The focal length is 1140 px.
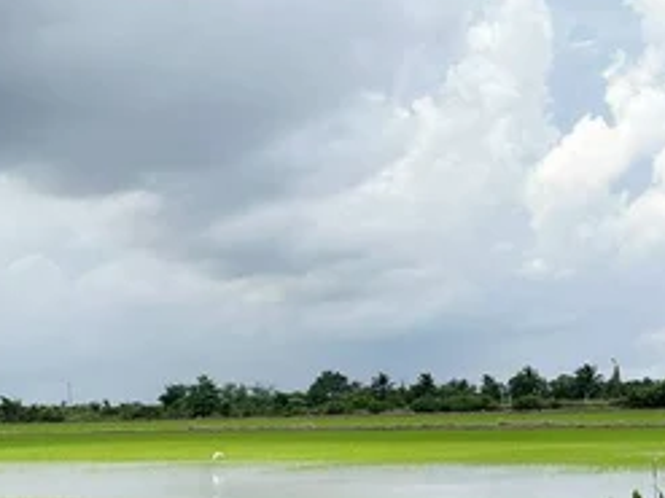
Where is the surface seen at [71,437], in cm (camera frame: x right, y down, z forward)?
(-1600, 1156, 6831)

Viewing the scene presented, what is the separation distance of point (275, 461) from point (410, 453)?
5777 millimetres

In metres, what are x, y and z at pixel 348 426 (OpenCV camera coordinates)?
(1.05, 11.57, 73.82)

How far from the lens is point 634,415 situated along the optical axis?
7601cm

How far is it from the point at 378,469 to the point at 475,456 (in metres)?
6.07

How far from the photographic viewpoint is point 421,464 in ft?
133

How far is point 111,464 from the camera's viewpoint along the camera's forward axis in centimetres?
4377

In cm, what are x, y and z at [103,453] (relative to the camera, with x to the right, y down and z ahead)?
(-1032, 925, 5037)

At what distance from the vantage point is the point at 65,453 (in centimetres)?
5112

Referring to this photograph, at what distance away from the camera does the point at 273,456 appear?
47.1 m

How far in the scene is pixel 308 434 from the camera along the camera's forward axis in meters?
65.4

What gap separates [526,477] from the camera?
33685 mm

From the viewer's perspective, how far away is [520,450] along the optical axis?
149ft

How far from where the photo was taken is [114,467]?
139 ft
